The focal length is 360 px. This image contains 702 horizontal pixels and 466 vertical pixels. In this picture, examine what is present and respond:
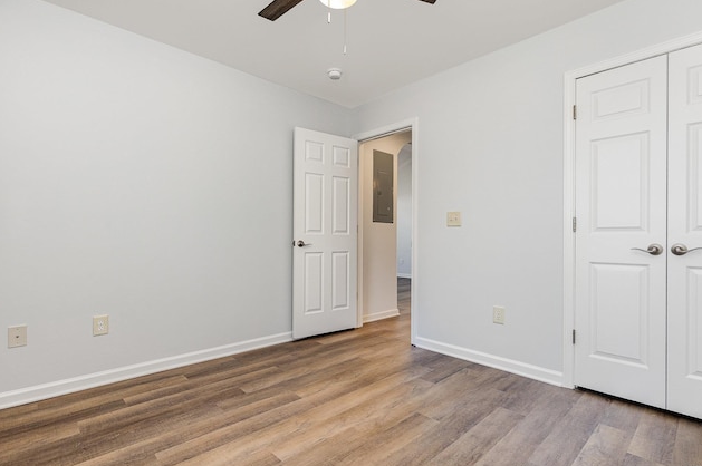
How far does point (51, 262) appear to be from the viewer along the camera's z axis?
88.7 inches

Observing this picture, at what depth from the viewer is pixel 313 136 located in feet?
11.6

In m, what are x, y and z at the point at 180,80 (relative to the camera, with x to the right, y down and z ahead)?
(-1.31, -1.17, 2.81)

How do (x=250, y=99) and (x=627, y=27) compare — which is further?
(x=250, y=99)

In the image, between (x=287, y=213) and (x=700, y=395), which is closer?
(x=700, y=395)

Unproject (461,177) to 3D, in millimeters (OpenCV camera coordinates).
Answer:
(911, -455, 3007)

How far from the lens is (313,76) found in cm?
326

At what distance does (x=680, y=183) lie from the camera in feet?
6.58

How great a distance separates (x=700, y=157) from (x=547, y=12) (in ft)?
4.04

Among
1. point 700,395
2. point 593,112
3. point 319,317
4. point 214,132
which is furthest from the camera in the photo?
point 319,317

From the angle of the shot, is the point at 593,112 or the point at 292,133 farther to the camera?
the point at 292,133

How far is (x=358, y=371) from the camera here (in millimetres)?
2654

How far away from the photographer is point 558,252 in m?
2.45

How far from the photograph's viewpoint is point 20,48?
2.17 metres

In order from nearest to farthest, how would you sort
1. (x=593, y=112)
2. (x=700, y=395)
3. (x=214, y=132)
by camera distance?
(x=700, y=395) → (x=593, y=112) → (x=214, y=132)

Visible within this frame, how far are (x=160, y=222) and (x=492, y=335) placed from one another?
104 inches

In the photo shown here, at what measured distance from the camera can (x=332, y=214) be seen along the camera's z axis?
368cm

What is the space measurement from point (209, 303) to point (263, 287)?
1.67ft

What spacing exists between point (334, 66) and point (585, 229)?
2267mm

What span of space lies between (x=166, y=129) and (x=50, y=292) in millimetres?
1329

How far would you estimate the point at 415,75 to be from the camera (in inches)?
127

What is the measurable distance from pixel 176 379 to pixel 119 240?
1.04 m

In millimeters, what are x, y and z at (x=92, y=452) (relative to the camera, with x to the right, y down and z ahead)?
(-1180, 1000, 1655)
